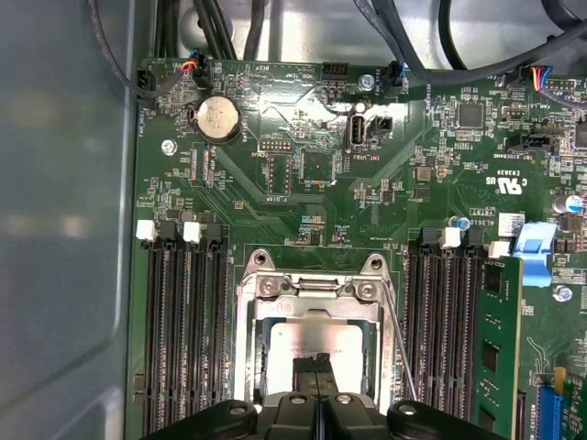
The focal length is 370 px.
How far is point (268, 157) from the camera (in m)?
0.177
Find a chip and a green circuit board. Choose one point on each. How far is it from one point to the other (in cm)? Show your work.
Chip: pixel (471, 112), depth ≈ 17.7 cm
Green circuit board: pixel (286, 188), depth ≈ 17.7 cm
Difference in the image plane ≈ 9.8 cm
Depth difference = 17.7 − 17.7 = 0.0 cm
Distance = √(difference in the image plane² + depth difference²) = √(9.8² + 0.0²) = 9.8 cm
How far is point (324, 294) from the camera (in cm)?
17.0
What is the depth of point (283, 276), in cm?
17.1
